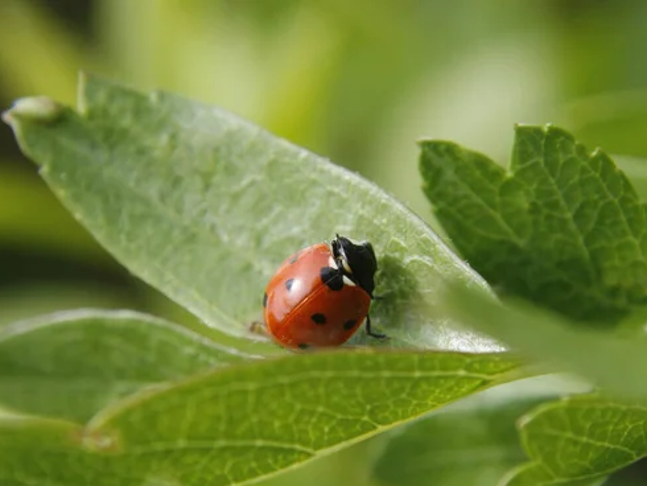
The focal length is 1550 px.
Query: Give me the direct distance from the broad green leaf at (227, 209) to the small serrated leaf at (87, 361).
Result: 1.2 centimeters
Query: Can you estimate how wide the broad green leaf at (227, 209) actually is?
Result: 1.0 centimeters
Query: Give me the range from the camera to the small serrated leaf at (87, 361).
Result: 7.7 centimeters
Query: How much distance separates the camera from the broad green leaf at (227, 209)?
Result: 8.4 centimeters
